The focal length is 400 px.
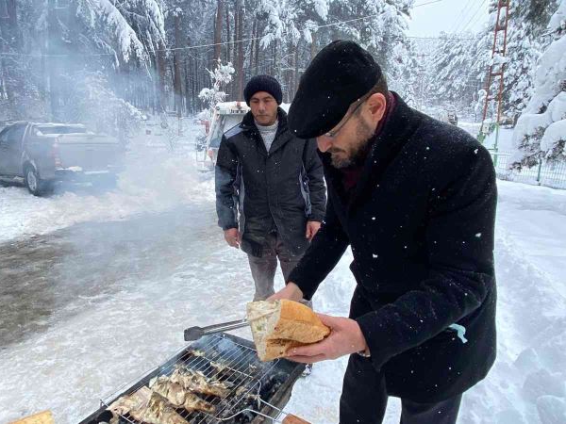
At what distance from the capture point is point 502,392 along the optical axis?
3.03 m

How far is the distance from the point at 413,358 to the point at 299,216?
1991 mm

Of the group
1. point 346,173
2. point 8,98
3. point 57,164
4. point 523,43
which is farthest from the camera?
point 523,43

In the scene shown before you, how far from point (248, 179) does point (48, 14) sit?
16.2 meters

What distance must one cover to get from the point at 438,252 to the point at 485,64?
129ft

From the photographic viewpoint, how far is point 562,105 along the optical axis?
24.8 feet

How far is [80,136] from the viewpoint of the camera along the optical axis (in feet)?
34.1

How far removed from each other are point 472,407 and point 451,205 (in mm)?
2259

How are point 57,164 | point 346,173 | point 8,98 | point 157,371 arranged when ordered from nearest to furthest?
1. point 346,173
2. point 157,371
3. point 57,164
4. point 8,98

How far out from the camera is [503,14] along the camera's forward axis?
82.7ft

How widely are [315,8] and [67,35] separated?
52.4 ft

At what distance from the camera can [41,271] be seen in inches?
238

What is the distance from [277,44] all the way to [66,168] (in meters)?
25.7

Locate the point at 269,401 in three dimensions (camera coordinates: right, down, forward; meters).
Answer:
(-0.07, 1.01, 2.13)

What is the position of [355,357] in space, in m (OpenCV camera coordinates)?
(0.38, 0.77, 2.13)

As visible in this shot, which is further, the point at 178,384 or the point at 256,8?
the point at 256,8

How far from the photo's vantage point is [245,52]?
37473mm

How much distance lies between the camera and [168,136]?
21872mm

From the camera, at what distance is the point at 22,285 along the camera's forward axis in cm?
550

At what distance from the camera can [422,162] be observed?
1.42 m

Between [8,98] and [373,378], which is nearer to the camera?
[373,378]

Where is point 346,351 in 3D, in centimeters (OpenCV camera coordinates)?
(22, 49, 142)

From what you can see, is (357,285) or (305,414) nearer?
(357,285)
